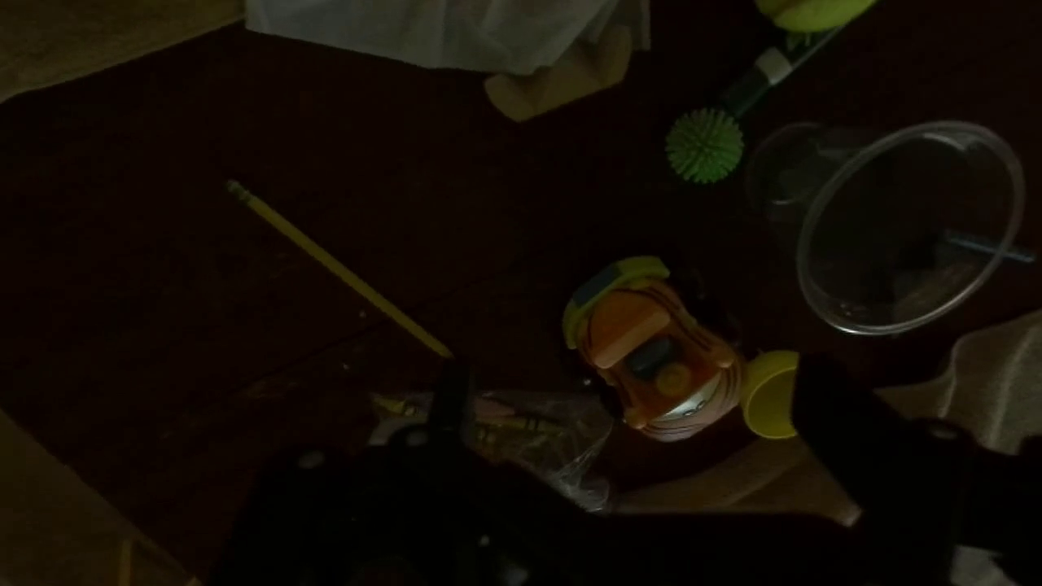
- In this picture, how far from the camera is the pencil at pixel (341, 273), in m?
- It's about 0.35m away.
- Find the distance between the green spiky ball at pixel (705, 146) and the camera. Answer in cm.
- Estimated at 31cm.
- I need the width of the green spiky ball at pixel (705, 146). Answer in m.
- 0.04m, roughly.
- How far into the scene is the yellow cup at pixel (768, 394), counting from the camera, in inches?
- Estimated at 15in.
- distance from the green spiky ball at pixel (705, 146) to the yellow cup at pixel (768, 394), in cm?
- It comes to 17cm.
